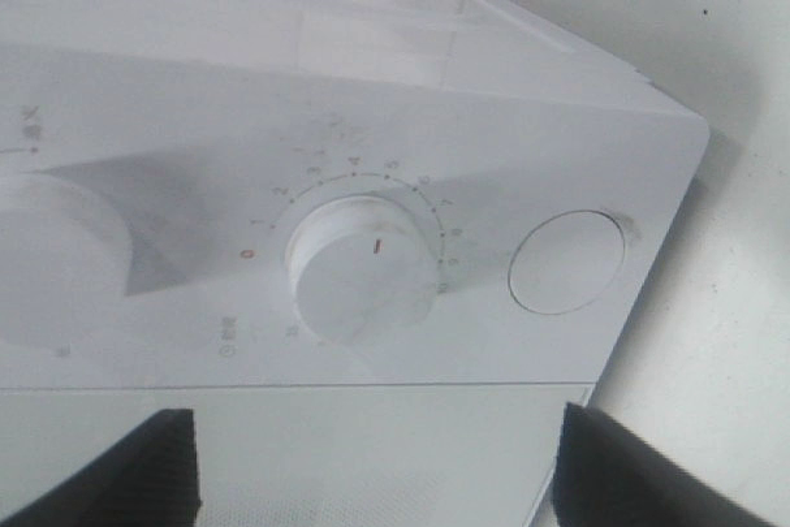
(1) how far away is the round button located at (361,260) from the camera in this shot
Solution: 15.7 centimeters
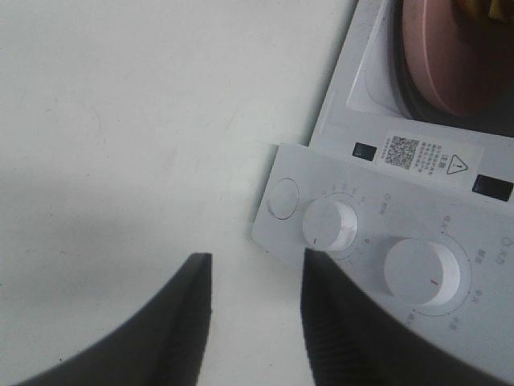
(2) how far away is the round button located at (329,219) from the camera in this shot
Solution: 28.7 centimeters
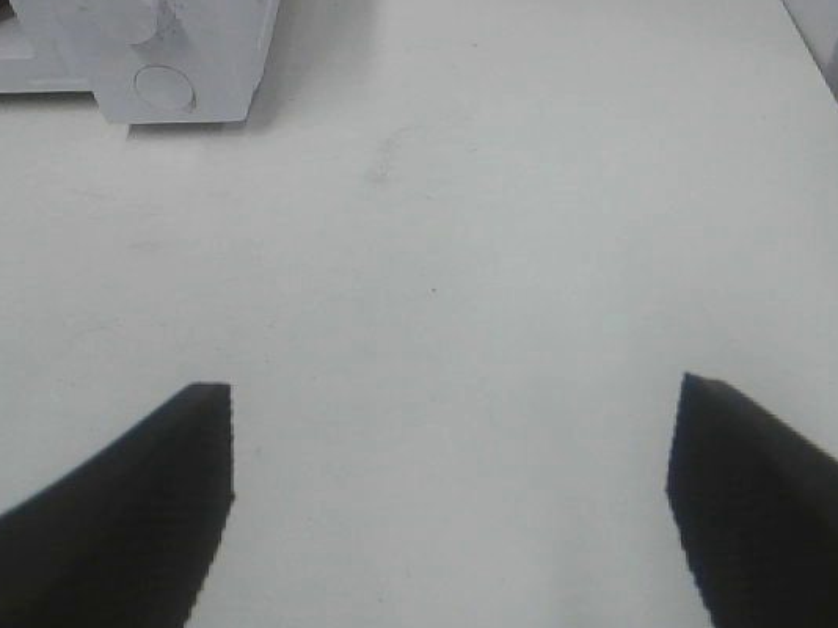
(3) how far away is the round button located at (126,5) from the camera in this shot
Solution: 43.6 centimeters
